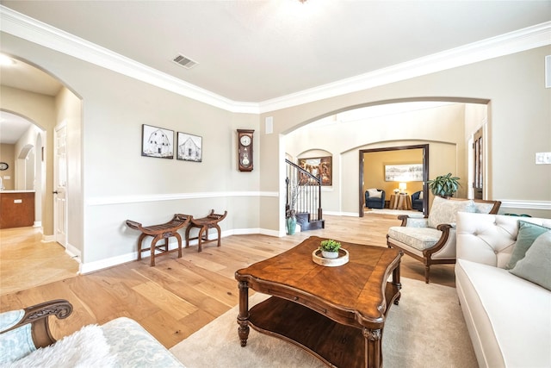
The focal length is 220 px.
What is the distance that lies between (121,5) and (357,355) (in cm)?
324

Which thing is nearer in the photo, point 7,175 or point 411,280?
point 411,280

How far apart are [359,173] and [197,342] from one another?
6446 millimetres

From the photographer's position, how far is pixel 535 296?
3.92ft

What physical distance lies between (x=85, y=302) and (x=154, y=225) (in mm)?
1320

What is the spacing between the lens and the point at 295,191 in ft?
17.8

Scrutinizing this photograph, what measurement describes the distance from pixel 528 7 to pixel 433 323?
2939 millimetres

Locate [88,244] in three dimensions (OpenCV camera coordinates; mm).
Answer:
(-2233, 719, 2643)

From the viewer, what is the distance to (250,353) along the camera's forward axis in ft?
4.59

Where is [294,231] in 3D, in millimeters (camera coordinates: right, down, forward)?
(382, 978, 4578)

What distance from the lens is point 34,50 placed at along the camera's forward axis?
89.5 inches

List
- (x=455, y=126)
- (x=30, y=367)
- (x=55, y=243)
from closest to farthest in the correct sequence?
(x=30, y=367), (x=55, y=243), (x=455, y=126)

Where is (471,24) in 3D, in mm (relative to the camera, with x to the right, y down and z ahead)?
(2002, -1628, 2266)

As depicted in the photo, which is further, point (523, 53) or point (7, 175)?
point (7, 175)

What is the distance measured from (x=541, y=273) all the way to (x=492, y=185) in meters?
1.71

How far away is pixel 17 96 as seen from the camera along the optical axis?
3.57 m

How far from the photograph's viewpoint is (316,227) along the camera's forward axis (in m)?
5.23

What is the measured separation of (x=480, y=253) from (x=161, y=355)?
2307mm

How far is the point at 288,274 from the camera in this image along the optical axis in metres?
1.42

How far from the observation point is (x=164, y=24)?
2.27 metres

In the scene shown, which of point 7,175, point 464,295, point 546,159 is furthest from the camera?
point 7,175

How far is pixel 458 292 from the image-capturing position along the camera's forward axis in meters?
1.80
